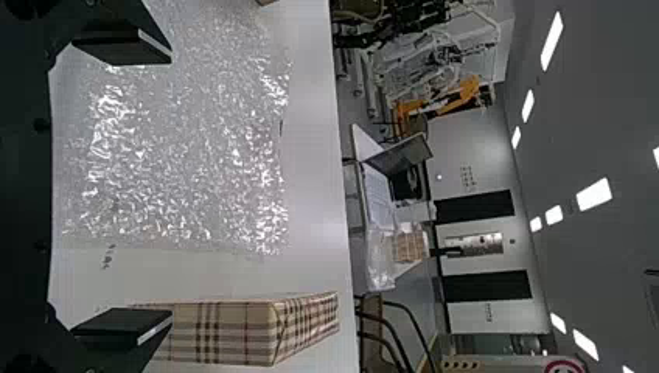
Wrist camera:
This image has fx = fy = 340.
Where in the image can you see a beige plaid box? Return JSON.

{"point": [226, 334]}

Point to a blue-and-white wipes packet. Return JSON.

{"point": null}

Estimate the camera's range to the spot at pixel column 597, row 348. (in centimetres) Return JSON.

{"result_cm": 552.3}

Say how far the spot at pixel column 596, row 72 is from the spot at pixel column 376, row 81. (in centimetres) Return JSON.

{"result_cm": 271.8}

